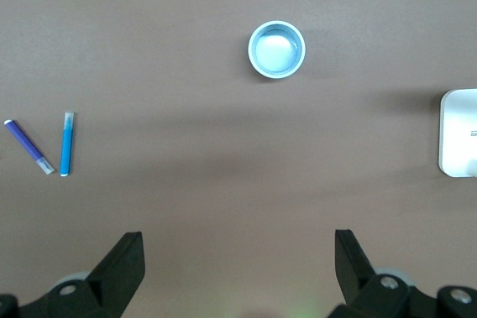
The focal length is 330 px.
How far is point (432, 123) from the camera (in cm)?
62.1
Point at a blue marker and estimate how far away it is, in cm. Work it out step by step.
Location: (13, 128)
Endpoints: (7, 120), (51, 172)
Span in pixels = √((51 − 7)² + (172 − 120)²) = 68 px
Real span ≈ 13.1 cm
Depth = focal length × real span ÷ span in pixels = 330 × 13.1 ÷ 68 = 63.6 cm
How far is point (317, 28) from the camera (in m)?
0.60
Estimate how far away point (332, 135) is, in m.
0.63
